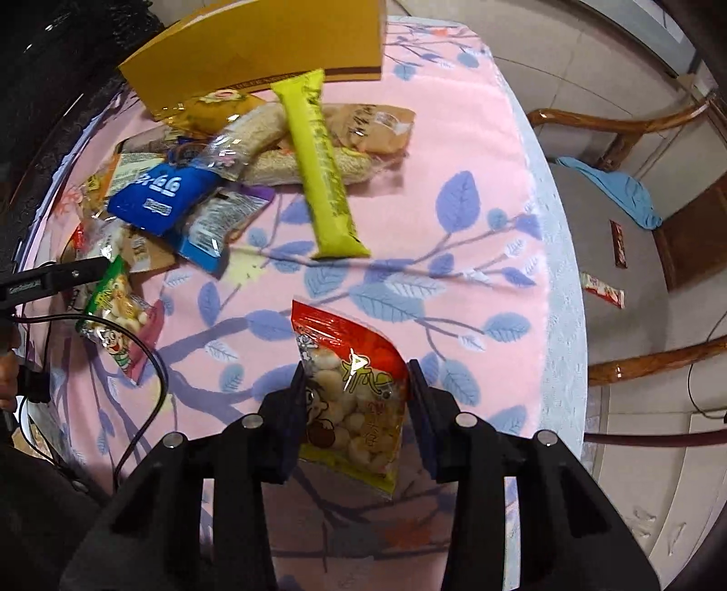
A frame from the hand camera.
Q1. Less than 10 cm between the lens and the round worktop located at (455,135)? True or false?
A1. False

Q2. Who's farther from the camera here, the long yellow-green stick pack located at (320,169) or the spot at pixel (286,297)?
A2. The spot at pixel (286,297) is more distant.

Q3. Tell me which of the spot at pixel (298,166) and the spot at pixel (587,212) is more distant from the lens.
A3. The spot at pixel (587,212), I'd say.

Q4. Give me the range from the camera to the spot at pixel (416,67).
A4. I'd say 23.9 cm.

Q5. Depth reading at the spot at pixel (298,182)?
A5. 18.0 cm from the camera.

Q6. How far does the long yellow-green stick pack located at (320,169) sit from the spot at pixel (416,67)?
A6. Around 23.6 cm.

Q7. Given the spot at pixel (372,66) and the spot at pixel (425,526), return the one farther from the camera.
A7. It would be the spot at pixel (372,66).

